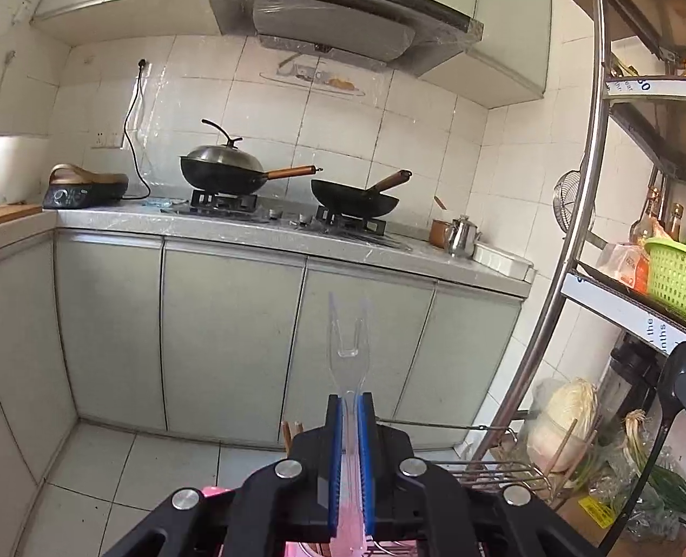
Query: Can you tell how far point [190, 230] is from the camera, in centimeters?
Result: 79.9 cm.
Query: Can you tell how far point [572, 166] is from the camera, in centimeters?
Result: 91.6 cm.
Query: Can you tell how far point [567, 386] is from the camera, in centimeters?
Result: 53.6 cm.
Query: Can you tell how far point [591, 429] is from the camera, in centimeters?
Result: 45.4 cm.
Query: Can you tell how far point [276, 117] is from the camera, in centimeters?
Result: 127.7 cm.
Query: Can you tell how far point [498, 236] is from the camera, in centimeters?
Result: 128.9 cm.
Query: Tell me how far it is between point [567, 386] and point [498, 236]. (Unit: centimeters)
Result: 87.3 cm.
Query: distance from camera to point [621, 322], in centimeters?
Result: 37.2 cm.
